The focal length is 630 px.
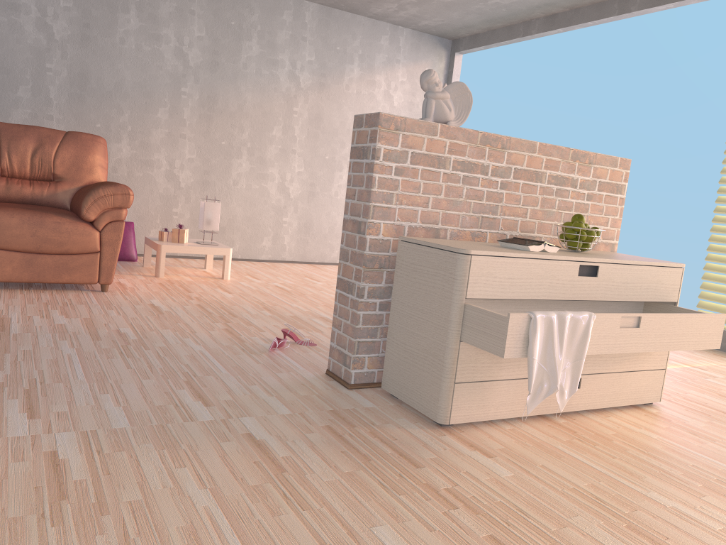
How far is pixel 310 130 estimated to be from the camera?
609 centimetres

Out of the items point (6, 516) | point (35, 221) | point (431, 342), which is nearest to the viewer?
point (6, 516)

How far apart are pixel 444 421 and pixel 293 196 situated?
4.30 metres

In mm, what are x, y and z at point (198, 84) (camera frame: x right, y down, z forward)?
(-1445, -1651, 5513)

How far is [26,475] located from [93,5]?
4585 millimetres

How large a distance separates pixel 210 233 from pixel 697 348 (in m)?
4.37

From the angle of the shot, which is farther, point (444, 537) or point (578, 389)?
point (578, 389)

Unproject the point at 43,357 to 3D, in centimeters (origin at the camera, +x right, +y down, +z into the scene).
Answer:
(-123, 33, 242)

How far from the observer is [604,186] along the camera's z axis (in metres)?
2.95

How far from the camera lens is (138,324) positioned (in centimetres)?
309

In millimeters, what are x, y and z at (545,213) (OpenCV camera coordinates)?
(812, -263, 2797)

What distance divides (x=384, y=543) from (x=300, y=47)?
5312 mm

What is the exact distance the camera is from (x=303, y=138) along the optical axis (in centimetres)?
607

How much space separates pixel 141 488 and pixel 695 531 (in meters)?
1.39

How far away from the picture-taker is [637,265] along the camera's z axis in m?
2.46

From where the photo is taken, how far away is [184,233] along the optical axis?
4685 mm

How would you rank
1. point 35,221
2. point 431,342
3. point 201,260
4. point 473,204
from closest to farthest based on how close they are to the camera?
point 431,342 < point 473,204 < point 35,221 < point 201,260

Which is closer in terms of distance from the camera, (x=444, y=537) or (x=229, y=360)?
(x=444, y=537)

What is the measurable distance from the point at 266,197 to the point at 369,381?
12.5 ft

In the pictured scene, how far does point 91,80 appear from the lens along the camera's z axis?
510cm

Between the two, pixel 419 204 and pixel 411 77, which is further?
pixel 411 77

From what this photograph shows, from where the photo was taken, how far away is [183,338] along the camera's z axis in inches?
115

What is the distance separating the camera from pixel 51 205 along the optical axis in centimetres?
409
